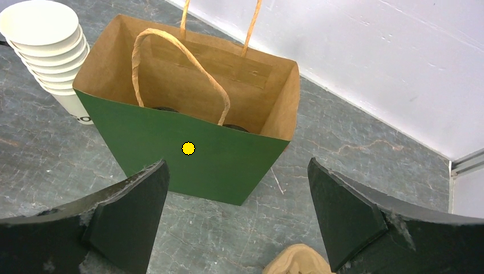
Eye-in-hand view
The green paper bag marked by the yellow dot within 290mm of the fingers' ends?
yes

